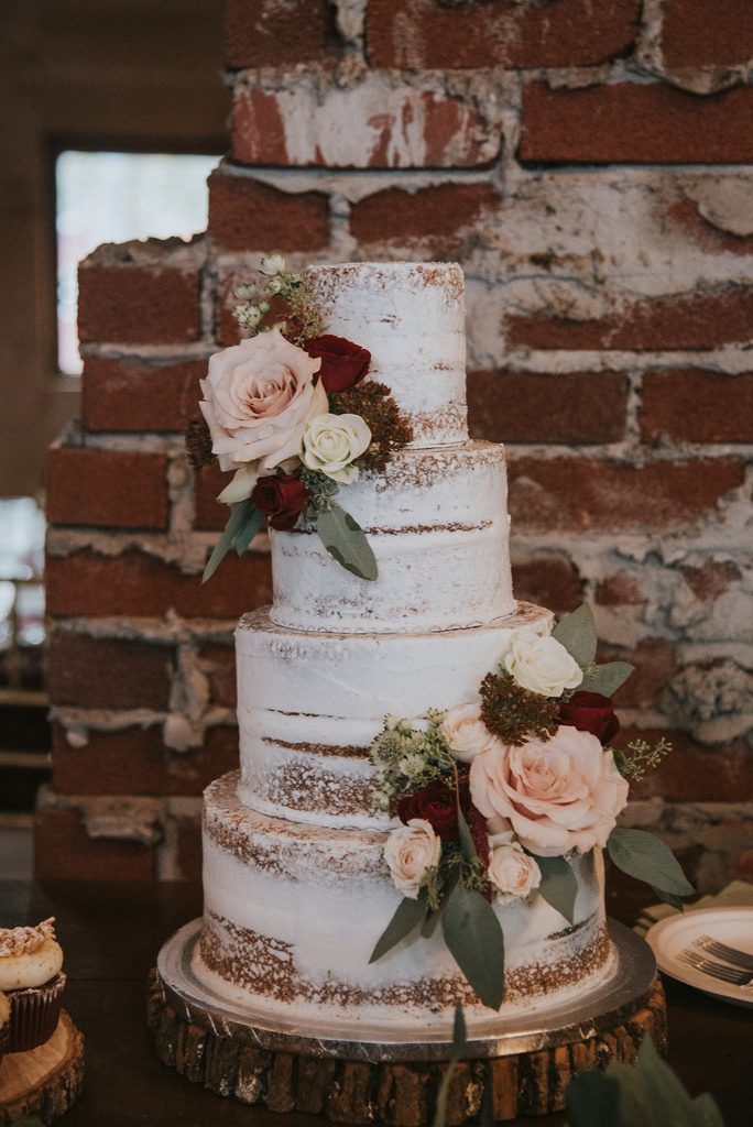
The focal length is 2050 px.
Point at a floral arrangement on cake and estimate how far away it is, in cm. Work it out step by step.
Location: (513, 798)
Endpoints: (374, 960), (591, 612)
Size in pixels = √((591 − 374)² + (960 − 612)²) = 410 px
Real size ≈ 24.7 cm
Distance = focal length × real size ÷ size in pixels = 2050 × 24.7 ÷ 410 = 123.5 cm
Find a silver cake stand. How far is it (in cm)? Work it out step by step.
Location: (411, 1038)
Endpoints: (167, 1004), (647, 997)
Size in pixels = √((647 − 167)² + (1004 − 997)²) = 480 px
Real size ≈ 29.3 cm
Distance = focal length × real size ÷ size in pixels = 2050 × 29.3 ÷ 480 = 125.1 cm
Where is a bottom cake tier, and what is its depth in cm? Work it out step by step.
Location: (339, 918)
Endpoints: (204, 897), (607, 975)
Size in pixels = √((607 − 204)² + (975 − 897)²) = 410 px
Real size ≈ 25.5 cm
Distance = focal length × real size ÷ size in pixels = 2050 × 25.5 ÷ 410 = 127.5 cm
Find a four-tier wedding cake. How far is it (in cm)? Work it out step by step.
Location: (363, 674)
Endpoints: (363, 1024), (408, 263)
Size in pixels = √((408 − 363)² + (1024 − 263)²) = 762 px
Real size ≈ 47.9 cm
Distance = focal length × real size ÷ size in pixels = 2050 × 47.9 ÷ 762 = 128.9 cm
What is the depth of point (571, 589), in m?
1.658
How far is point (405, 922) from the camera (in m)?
1.218
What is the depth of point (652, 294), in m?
1.621
